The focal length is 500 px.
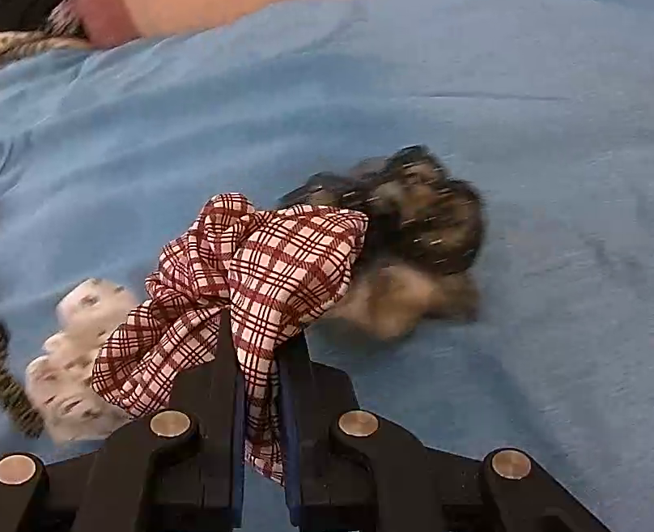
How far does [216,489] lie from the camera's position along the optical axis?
0.07 m

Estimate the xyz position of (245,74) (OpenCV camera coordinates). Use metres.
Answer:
(-0.065, -0.157, 0.383)

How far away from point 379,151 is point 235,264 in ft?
0.63

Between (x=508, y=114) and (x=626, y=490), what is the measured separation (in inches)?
8.83

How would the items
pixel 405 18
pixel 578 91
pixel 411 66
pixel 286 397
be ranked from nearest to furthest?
pixel 286 397, pixel 578 91, pixel 411 66, pixel 405 18

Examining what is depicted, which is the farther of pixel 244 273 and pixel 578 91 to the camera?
pixel 578 91

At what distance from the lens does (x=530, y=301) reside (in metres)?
0.21

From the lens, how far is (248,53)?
42.7cm

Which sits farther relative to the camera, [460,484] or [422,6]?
[422,6]

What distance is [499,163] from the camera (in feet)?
0.89

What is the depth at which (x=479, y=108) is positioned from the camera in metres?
0.29

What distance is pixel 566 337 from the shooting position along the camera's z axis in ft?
0.65

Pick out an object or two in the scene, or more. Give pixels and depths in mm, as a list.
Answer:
- red-and-white checked scrunchie [245,284]: 112 mm
- dark grey patterned scrunchie [411,236]: 215 mm

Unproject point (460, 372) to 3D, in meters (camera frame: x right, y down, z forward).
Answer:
(0.057, 0.046, 0.202)

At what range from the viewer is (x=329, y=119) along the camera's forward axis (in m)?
0.32

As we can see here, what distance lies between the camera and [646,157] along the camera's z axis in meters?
0.24

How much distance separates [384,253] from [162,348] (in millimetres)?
118

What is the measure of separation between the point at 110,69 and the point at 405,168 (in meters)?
0.43
